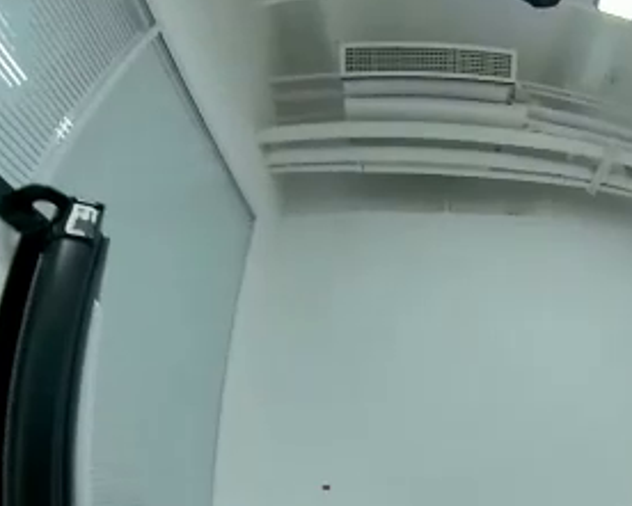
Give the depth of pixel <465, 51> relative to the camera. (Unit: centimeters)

151.7 cm.

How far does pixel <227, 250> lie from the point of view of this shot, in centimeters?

162.3 cm.

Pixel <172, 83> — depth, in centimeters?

120.4 cm.

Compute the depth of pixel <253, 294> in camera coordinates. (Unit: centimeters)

178.8 cm.

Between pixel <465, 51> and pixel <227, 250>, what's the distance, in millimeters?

1413 mm.

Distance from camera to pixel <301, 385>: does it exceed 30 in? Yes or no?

Yes.

